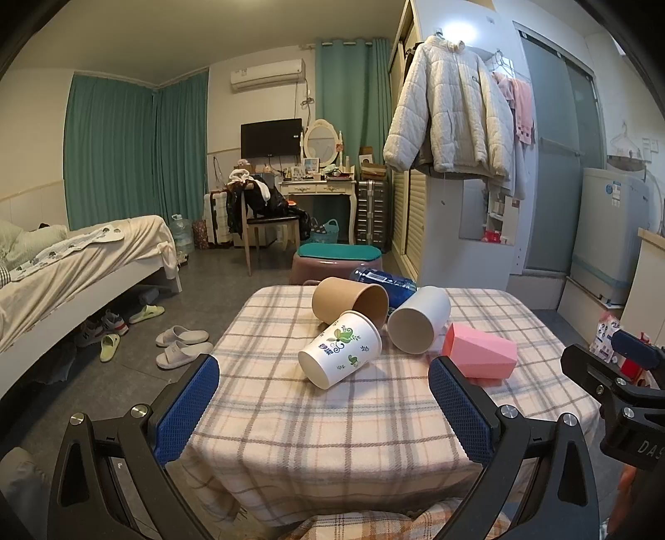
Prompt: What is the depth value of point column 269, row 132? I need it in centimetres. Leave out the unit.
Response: 247.6

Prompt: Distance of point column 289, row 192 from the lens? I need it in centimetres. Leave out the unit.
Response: 238.1

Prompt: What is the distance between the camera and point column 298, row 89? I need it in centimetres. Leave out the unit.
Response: 227.2

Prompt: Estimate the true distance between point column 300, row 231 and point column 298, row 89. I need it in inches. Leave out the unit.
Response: 72.5

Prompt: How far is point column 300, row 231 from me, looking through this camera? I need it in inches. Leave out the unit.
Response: 75.0

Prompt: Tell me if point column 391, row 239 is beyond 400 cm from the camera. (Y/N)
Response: N.

